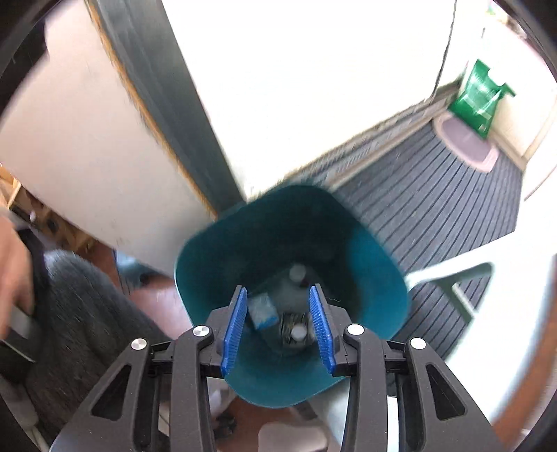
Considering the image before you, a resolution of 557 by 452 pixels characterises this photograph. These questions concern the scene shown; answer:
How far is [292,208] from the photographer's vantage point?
29.9cm

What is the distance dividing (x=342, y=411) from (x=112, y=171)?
18.04 inches

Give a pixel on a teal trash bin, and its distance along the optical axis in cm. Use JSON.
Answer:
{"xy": [369, 278], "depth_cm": 27.4}

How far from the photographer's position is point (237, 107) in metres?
0.25

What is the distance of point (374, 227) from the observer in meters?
0.53

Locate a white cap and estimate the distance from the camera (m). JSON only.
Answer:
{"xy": [296, 334], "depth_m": 0.404}

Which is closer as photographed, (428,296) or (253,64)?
(253,64)

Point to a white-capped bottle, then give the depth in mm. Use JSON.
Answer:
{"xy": [298, 273], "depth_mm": 493}

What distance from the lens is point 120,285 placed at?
2.272 feet

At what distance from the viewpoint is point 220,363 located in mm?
62

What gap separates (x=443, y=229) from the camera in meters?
0.50

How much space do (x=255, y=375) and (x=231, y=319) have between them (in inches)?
8.57

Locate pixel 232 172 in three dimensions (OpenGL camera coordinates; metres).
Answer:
(-0.074, 0.100, -0.332)

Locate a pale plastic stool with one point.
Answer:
[456,278]

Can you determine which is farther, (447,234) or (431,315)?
(447,234)

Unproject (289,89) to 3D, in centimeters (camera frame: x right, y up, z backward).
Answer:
(1.8, 21.9, -26.7)

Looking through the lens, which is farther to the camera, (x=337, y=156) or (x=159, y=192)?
(x=337, y=156)

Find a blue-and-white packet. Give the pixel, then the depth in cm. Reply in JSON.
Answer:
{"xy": [262, 311], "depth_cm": 44.6}

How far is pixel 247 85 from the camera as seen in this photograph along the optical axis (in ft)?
0.74

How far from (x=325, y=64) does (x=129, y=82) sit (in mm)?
288

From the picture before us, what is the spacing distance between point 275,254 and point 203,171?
0.724 ft

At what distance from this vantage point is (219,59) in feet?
0.57
